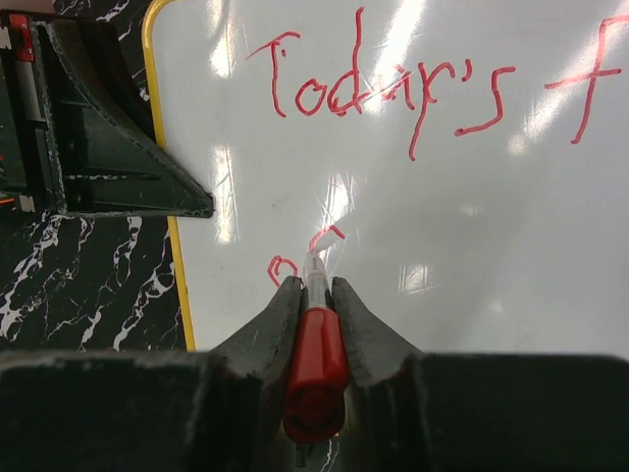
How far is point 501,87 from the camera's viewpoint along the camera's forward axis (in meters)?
0.20

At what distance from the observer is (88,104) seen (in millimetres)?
212

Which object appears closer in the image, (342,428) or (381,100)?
(342,428)

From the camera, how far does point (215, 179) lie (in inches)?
9.78

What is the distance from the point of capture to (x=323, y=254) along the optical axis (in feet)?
0.79

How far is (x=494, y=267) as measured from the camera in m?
0.22

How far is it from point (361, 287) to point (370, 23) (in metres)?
0.14

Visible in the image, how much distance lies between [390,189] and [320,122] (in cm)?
5.4

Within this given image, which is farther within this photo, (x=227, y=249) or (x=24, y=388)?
(x=227, y=249)

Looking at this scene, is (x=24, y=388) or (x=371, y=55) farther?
(x=371, y=55)

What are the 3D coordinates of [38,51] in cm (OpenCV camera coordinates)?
(-13.2, -8.8, 19.3)

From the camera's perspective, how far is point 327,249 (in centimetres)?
24.1

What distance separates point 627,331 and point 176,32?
30.6 centimetres

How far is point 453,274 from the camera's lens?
226 mm

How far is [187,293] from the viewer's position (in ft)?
0.89

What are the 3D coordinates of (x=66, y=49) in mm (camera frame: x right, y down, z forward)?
(-124, -94, 201)

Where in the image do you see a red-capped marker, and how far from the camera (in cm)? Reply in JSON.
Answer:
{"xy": [317, 357], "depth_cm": 8.5}

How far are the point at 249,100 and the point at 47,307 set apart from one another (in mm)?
302
